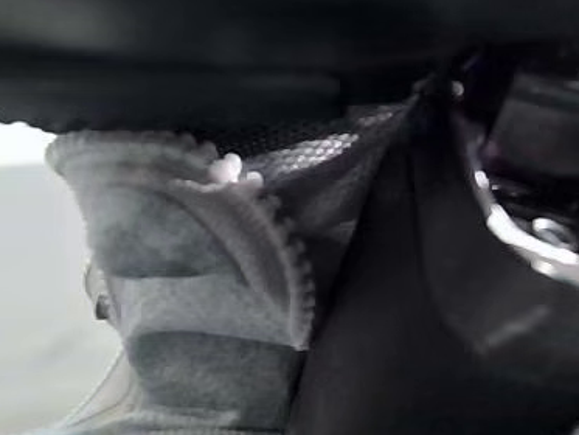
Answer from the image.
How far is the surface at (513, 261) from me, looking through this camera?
54 millimeters
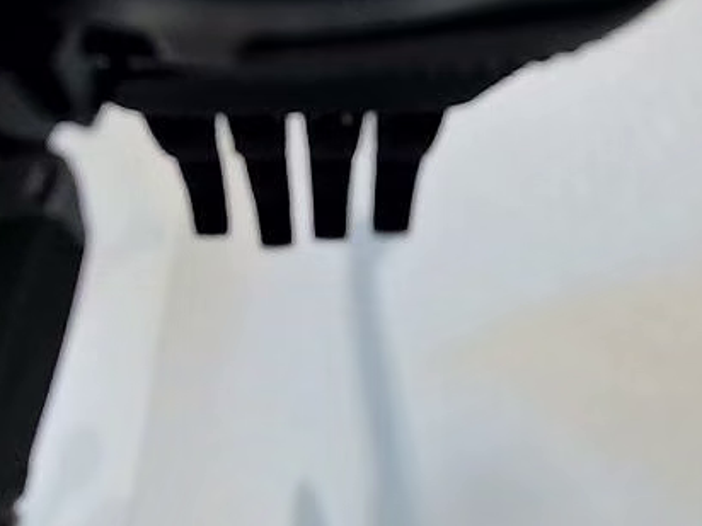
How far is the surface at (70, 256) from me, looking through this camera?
75 millimeters
